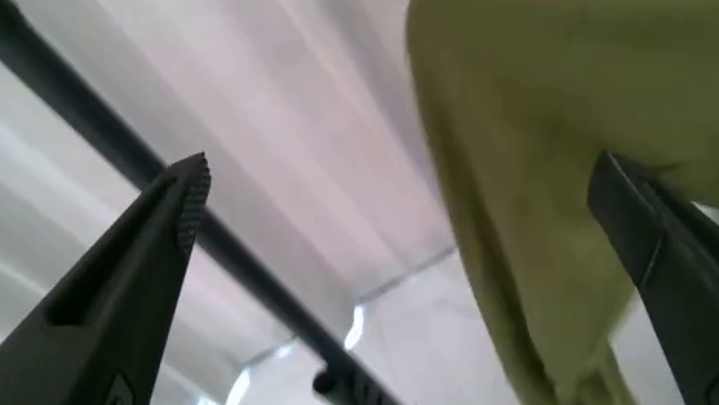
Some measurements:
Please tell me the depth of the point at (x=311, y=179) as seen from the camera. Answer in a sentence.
In this image, the depth of the point at (x=311, y=179) is roughly 1.188 m.
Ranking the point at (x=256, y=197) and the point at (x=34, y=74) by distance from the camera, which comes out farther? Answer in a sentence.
Out of the point at (x=256, y=197) and the point at (x=34, y=74), the one further from the camera is the point at (x=256, y=197).
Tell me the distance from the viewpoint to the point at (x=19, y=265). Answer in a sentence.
The camera sees the point at (x=19, y=265) at a depth of 1.059 m.
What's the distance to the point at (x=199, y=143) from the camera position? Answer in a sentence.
The picture puts the point at (x=199, y=143) at a depth of 1.035 m.
